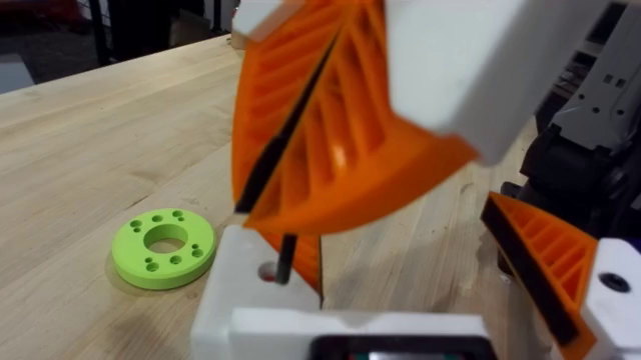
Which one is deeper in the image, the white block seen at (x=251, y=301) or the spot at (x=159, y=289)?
The more distant is the spot at (x=159, y=289).
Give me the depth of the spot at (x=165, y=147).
The depth is 47.2 centimetres.
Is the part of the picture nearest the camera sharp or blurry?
Somewhat blurry
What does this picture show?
Orange and white robot gripper parts are seen above a light wooden table, with a bright green ring-shaped part with holes lying on it.
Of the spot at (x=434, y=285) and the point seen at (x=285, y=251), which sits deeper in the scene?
The spot at (x=434, y=285) sits farther back.
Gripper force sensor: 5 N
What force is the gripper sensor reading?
The gripper force sensor reads 5 N.
